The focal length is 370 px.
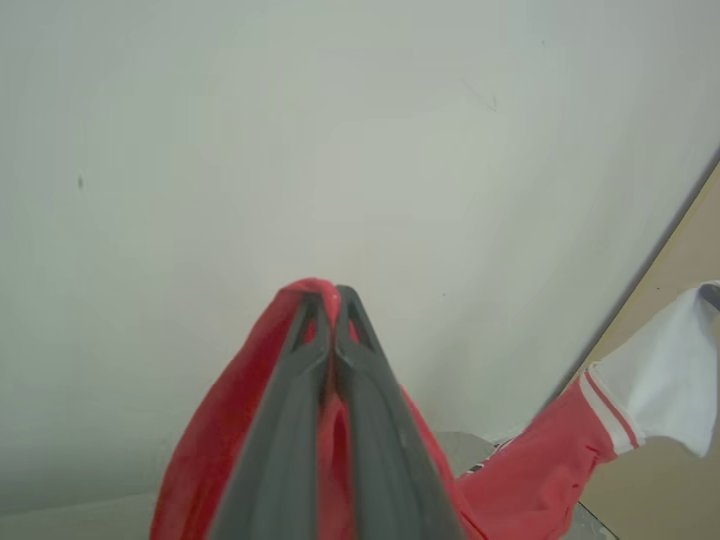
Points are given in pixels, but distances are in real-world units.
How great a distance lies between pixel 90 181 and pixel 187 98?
0.12m

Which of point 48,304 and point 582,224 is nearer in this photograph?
point 48,304

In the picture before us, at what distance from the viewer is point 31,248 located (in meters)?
0.30

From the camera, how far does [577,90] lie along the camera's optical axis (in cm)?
66.2

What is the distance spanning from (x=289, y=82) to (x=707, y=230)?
44.72 inches

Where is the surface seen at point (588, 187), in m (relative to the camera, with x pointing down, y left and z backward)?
(-0.177, -0.487, -0.831)

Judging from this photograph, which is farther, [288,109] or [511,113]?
[511,113]

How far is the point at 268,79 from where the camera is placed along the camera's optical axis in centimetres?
37.2

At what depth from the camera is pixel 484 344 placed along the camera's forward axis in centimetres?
87.1

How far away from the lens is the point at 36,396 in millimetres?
341

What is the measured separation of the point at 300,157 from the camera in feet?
1.41

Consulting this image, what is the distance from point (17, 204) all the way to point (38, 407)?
22.7cm

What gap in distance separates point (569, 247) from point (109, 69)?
0.94m

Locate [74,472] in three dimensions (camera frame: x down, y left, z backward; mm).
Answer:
(256, 357, -397)

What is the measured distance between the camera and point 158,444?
457mm

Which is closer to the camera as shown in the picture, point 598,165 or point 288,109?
point 288,109

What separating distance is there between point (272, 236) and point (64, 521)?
357 millimetres

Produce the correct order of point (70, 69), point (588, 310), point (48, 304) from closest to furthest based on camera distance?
point (70, 69) < point (48, 304) < point (588, 310)

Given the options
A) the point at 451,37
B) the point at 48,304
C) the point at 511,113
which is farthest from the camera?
the point at 511,113

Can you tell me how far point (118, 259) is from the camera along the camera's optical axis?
347mm

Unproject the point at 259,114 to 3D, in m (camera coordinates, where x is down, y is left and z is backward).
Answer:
(-0.166, 0.107, -0.380)

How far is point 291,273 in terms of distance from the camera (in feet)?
1.59

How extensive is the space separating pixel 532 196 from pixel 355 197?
409mm
